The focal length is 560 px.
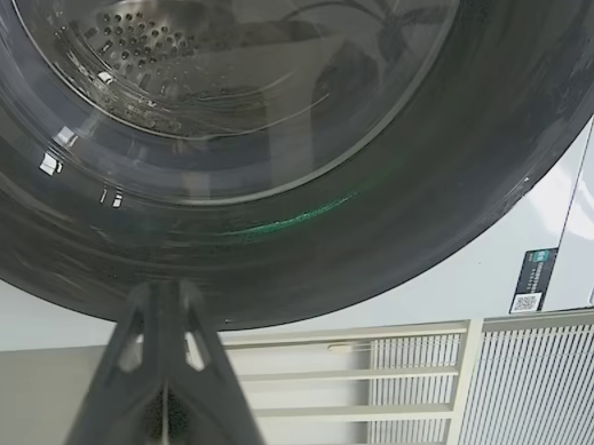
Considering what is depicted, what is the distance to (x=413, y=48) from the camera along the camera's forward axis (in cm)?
35.8

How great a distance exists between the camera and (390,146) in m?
0.382

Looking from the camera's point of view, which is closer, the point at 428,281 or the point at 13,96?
the point at 13,96

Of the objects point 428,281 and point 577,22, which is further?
point 428,281

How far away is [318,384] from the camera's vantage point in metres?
1.639

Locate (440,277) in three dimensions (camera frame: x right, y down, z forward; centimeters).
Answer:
(10.9, 4.3, 47.6)

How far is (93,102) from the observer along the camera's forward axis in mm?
375

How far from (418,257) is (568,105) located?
0.127 meters

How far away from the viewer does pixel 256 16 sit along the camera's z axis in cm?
36.0

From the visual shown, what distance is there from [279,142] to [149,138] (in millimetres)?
93

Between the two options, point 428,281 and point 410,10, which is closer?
point 410,10

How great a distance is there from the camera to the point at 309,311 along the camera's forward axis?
0.423m

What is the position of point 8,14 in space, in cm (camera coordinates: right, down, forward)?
(-18.7, -13.9, 33.3)

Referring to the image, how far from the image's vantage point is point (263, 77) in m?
0.378

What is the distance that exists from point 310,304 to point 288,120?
5.23 inches

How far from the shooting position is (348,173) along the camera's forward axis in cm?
38.8

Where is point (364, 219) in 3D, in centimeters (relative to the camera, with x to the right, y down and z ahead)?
(4.4, -0.2, 39.6)

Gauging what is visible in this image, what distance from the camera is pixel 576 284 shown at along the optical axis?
0.499 metres

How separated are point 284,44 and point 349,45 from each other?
0.041 meters

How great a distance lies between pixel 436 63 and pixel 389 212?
98 mm

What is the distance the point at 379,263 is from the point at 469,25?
0.160 m
